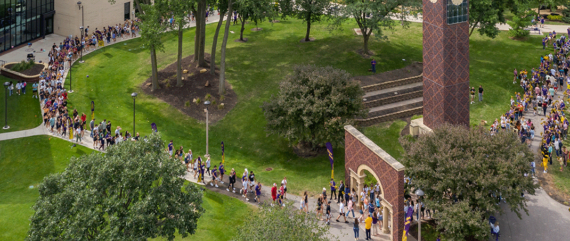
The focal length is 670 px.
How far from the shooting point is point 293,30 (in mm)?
66821

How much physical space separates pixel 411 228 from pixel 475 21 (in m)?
26.6

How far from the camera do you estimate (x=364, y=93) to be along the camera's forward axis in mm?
46440

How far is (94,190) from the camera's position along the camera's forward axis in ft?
84.8

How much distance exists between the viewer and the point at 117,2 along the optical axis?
69465 mm

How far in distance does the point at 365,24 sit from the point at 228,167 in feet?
62.9

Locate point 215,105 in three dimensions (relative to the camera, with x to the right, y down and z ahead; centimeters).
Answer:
(-547, -118, 5289)

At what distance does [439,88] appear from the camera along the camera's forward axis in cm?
4101

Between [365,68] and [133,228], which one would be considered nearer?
[133,228]

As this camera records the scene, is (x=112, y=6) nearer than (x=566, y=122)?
No

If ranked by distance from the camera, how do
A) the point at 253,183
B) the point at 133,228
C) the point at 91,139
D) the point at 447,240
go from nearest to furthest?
the point at 133,228 < the point at 447,240 < the point at 253,183 < the point at 91,139

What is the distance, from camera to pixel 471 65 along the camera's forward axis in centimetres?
5976

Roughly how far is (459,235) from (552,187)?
11889mm

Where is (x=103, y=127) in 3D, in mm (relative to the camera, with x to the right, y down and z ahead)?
(-12773, 484, 47445)

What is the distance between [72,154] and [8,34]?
23045mm

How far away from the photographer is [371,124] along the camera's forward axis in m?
50.2

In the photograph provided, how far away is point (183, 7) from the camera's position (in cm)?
4965

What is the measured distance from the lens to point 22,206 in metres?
38.0

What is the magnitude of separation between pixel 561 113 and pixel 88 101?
36.9 metres

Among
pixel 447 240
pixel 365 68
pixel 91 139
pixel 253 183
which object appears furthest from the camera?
pixel 365 68

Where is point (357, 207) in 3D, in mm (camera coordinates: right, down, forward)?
(4357, 5270, 40189)

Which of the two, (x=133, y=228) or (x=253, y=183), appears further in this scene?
(x=253, y=183)

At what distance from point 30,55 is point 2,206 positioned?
24662 mm
